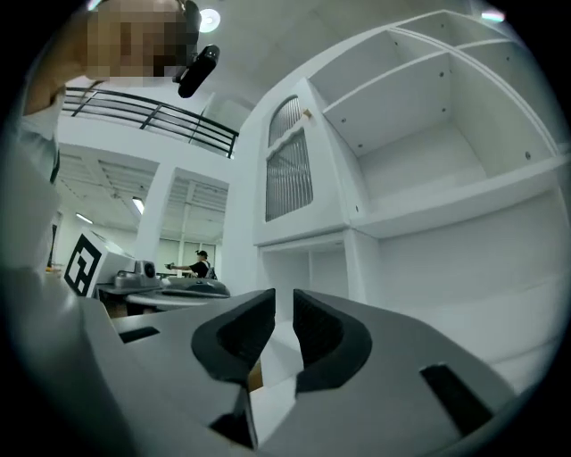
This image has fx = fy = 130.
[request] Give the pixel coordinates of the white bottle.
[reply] This photo doesn't show any white bottle.
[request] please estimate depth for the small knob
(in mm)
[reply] ~305 mm
